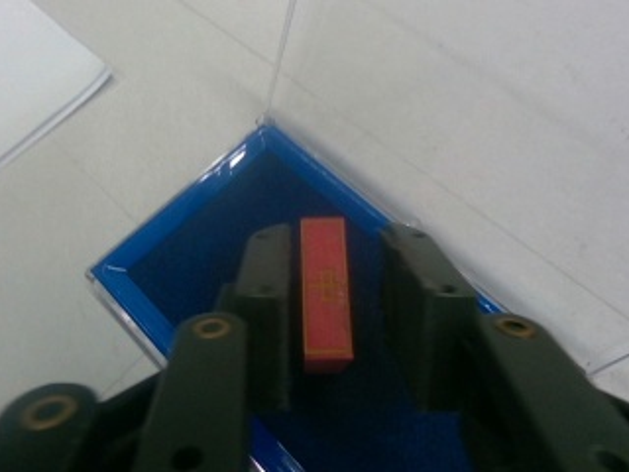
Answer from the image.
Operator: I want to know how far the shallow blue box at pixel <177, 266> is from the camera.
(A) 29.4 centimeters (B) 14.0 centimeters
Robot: B
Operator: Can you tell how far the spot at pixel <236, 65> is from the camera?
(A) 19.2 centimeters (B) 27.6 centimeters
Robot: A
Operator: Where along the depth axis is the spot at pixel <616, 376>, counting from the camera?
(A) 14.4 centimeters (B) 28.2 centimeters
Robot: A
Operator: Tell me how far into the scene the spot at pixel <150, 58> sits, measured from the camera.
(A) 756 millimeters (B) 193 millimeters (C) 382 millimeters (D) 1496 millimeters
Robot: B
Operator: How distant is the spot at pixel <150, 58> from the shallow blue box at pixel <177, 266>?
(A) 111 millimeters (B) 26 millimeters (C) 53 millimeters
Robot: A
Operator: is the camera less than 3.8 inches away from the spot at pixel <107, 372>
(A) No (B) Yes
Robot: A
